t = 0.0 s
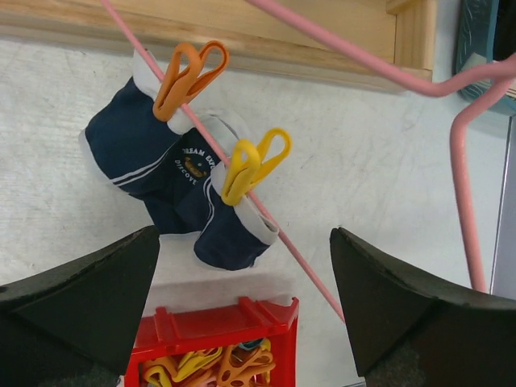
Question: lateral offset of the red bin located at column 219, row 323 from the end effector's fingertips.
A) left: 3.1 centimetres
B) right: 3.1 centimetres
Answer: A

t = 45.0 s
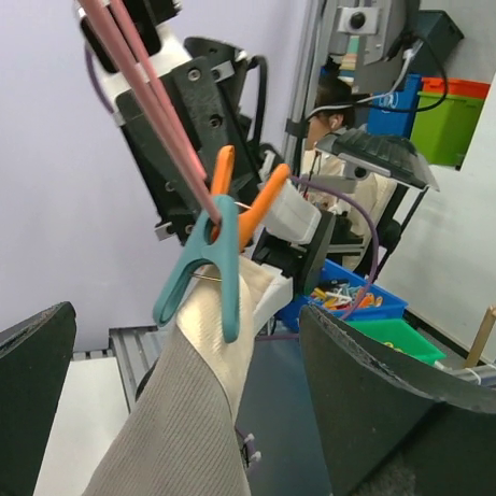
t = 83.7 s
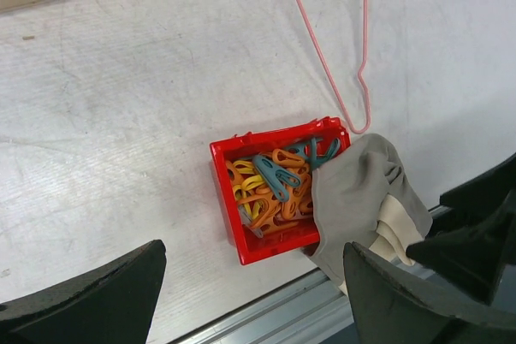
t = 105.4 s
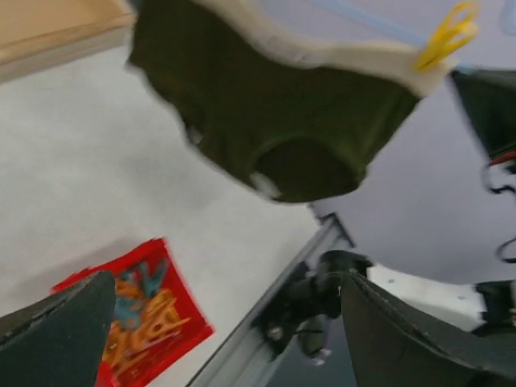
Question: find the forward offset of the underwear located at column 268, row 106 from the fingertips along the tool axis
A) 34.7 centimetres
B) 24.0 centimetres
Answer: B

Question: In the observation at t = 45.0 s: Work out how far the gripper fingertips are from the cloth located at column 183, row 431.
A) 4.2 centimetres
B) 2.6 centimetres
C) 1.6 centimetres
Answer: A

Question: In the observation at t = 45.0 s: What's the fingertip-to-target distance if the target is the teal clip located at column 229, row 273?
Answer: 2.3 centimetres.

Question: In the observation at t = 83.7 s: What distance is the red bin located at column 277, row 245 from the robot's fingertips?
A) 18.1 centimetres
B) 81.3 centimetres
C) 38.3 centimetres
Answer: A

